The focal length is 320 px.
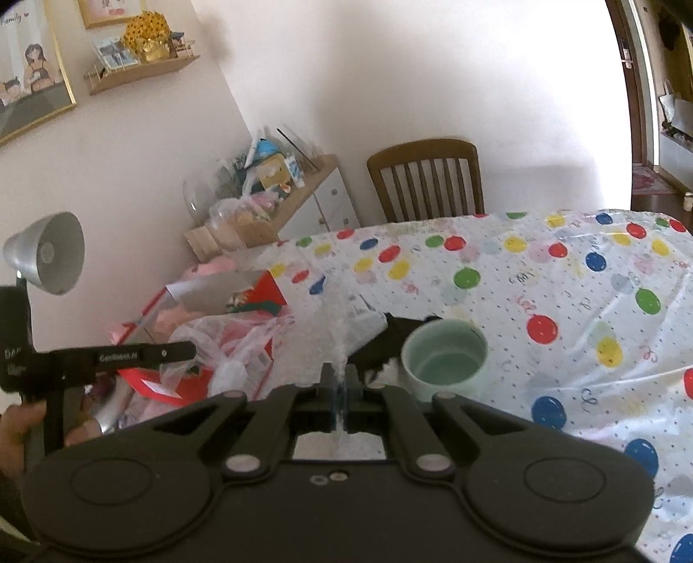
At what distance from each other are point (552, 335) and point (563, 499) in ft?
1.223

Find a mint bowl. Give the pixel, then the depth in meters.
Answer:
(446, 360), 0.344 meters

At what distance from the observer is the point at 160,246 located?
0.883 meters

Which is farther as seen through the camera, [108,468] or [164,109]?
[164,109]

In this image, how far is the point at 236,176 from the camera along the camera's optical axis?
1.027 meters

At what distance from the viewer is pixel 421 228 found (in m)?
0.647

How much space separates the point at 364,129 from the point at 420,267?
883mm

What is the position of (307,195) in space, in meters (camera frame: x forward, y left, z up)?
(1.037, 0.112, 0.334)

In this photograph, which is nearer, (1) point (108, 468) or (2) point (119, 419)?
(1) point (108, 468)

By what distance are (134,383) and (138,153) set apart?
729mm

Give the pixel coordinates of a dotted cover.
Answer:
[563, 303]

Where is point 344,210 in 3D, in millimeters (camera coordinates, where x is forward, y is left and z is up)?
(1289, -13, 347)

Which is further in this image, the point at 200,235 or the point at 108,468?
the point at 200,235

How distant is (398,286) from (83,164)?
2.888 feet

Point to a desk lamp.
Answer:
(48, 256)

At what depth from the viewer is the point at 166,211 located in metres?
0.906

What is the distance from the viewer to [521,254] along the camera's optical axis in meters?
0.473

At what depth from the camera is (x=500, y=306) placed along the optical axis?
0.409 m

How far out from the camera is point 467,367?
0.327 meters

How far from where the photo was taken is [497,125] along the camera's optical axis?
98.9 cm
